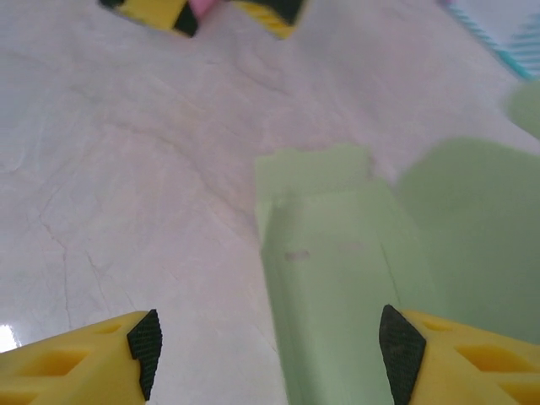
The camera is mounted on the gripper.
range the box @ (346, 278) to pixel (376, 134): 5.6 in
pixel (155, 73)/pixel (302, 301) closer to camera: pixel (302, 301)
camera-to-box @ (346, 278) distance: 10.2 in
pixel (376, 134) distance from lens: 12.3 in
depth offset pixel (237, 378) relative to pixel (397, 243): -1.9 in
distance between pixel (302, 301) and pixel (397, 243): 3.7 in
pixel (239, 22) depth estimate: 13.7 in
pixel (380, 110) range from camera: 12.7 in
